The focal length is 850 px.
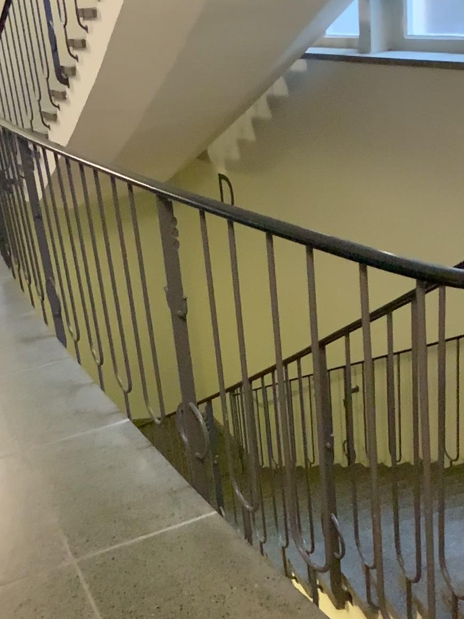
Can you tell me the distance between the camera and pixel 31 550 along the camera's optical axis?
2.29 metres

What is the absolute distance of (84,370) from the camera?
325 cm

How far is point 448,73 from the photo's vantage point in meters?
4.66

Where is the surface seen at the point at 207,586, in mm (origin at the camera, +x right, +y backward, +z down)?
(-60, -2097, 688)

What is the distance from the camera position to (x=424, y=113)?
4.99m

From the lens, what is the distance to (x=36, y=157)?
347cm

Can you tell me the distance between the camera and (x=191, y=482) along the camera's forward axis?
2536 mm

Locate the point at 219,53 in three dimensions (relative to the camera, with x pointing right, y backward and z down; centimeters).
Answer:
(-7, -495, -148)

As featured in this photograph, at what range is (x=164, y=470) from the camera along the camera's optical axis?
2.64 metres

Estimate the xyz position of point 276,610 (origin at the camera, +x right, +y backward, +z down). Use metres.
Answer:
(0.10, -1.99, 0.71)

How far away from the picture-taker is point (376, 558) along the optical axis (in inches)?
74.5

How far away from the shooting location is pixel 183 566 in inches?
85.7
